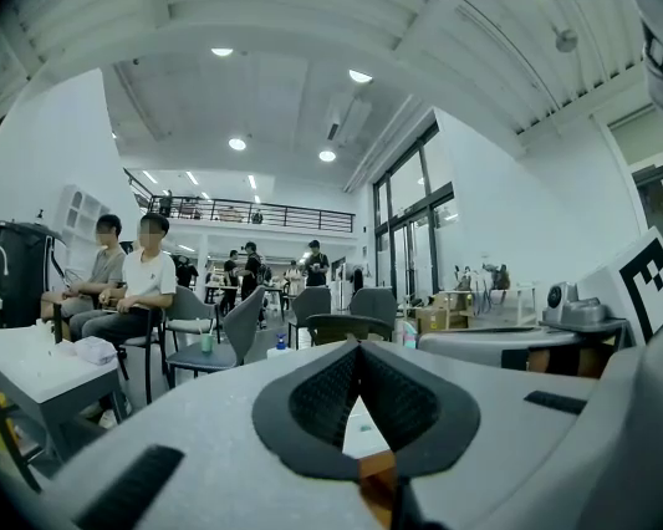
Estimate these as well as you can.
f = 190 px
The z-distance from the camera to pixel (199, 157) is 217.2 in.
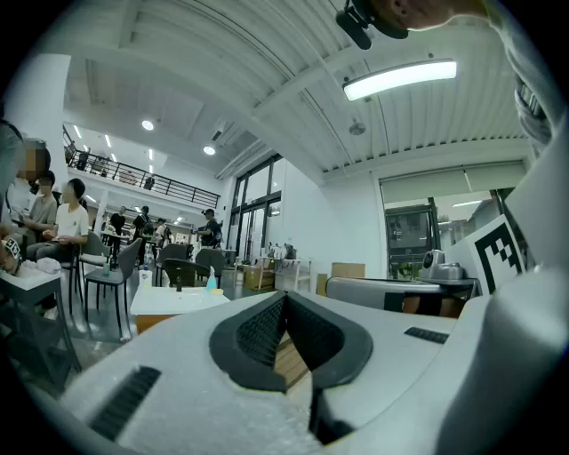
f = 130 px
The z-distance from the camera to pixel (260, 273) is 110.1 in.
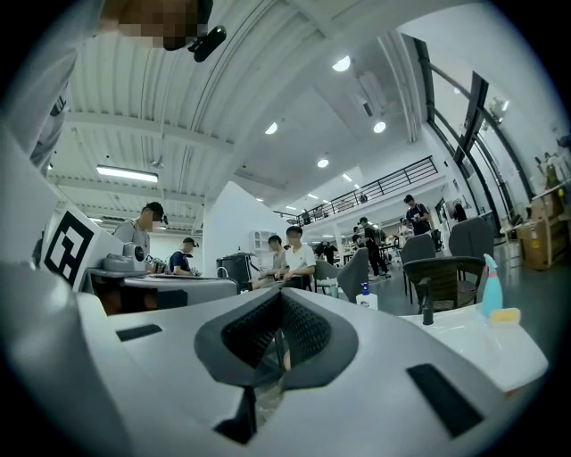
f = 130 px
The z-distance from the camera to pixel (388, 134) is 170.1 in.
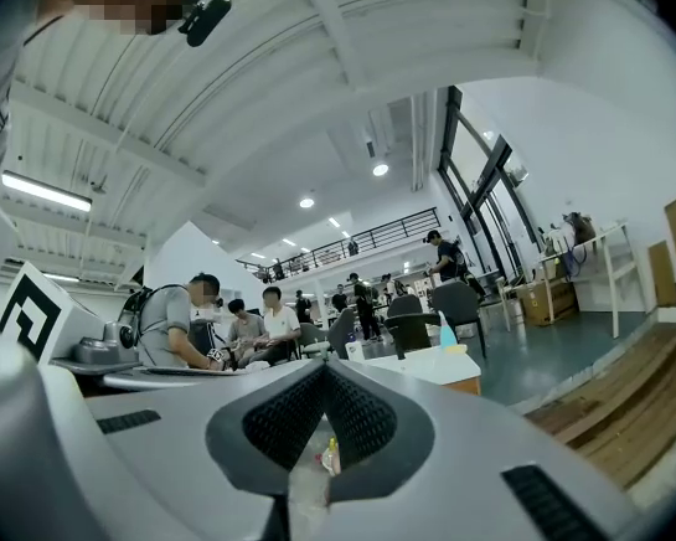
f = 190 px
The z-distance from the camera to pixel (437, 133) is 156.3 in.
